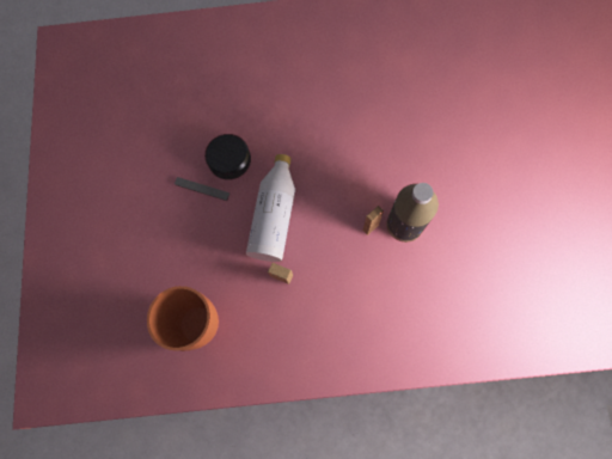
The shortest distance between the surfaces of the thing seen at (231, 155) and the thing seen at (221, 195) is 22 millimeters.
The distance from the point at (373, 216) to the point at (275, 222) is 171 millimeters.
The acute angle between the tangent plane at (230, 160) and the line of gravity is 90°.
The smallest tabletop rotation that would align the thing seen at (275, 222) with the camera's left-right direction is 81°.
